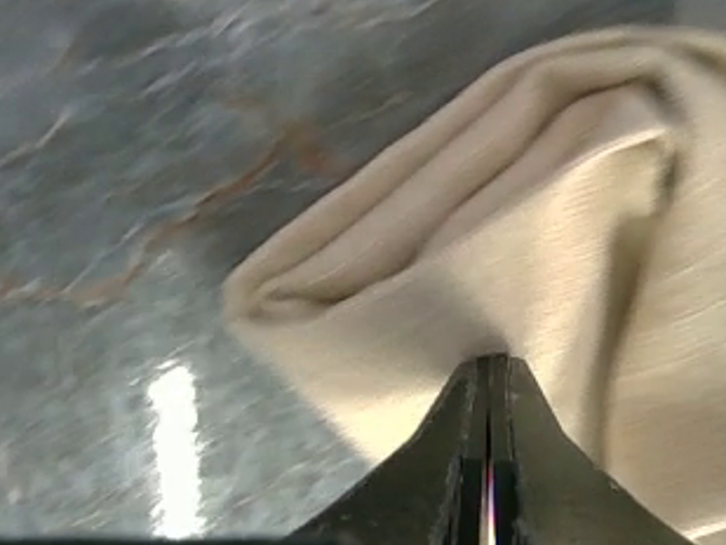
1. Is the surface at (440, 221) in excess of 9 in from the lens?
no
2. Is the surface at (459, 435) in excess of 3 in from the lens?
yes
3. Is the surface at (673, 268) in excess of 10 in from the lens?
no
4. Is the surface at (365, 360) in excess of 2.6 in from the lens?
yes
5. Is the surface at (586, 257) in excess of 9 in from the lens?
no
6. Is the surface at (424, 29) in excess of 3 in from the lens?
yes
